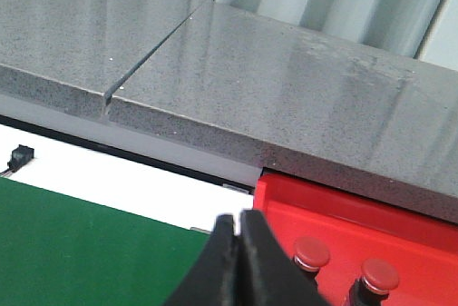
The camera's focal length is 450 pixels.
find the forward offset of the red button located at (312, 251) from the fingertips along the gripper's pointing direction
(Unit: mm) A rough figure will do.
about 280 mm
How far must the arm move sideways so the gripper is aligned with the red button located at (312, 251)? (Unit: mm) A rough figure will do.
right: 72 mm
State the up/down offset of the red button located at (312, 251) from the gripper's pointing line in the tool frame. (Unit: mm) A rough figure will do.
down: 205 mm
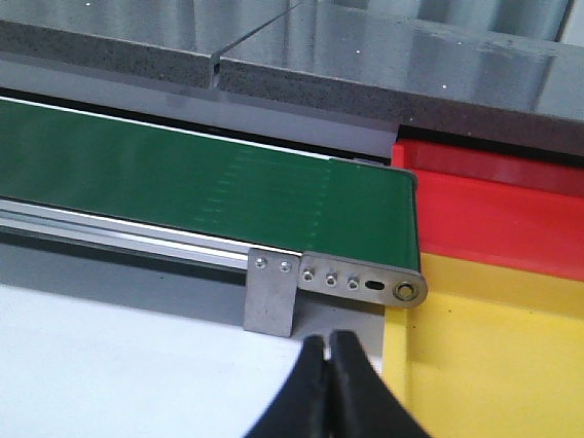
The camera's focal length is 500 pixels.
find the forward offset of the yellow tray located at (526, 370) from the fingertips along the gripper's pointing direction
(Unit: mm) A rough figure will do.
about 200 mm
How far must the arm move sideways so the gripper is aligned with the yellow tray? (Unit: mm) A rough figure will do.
right: 135 mm
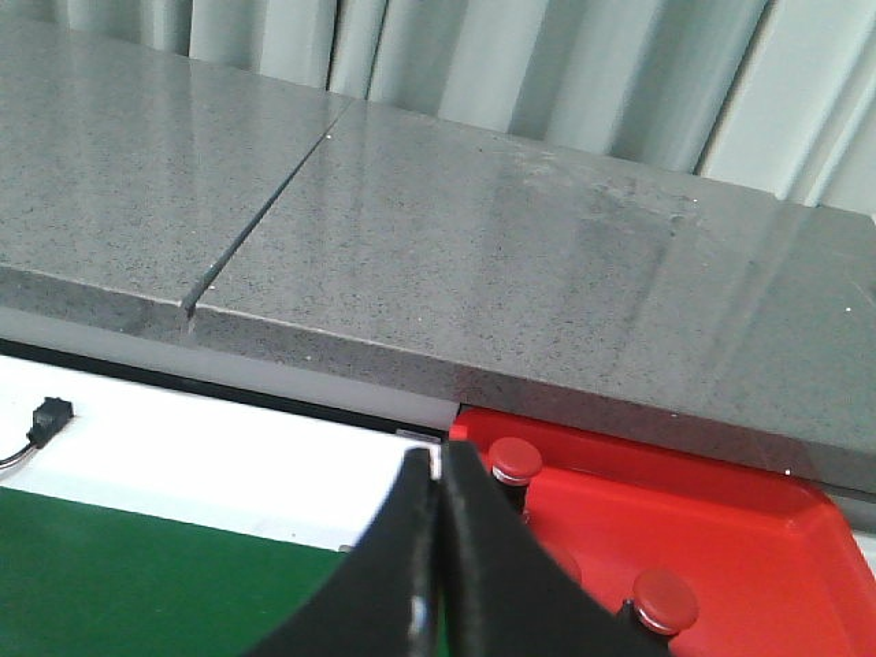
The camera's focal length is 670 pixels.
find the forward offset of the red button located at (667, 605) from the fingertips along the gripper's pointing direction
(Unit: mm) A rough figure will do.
about 211 mm
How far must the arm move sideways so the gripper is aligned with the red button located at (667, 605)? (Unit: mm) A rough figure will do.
right: 130 mm
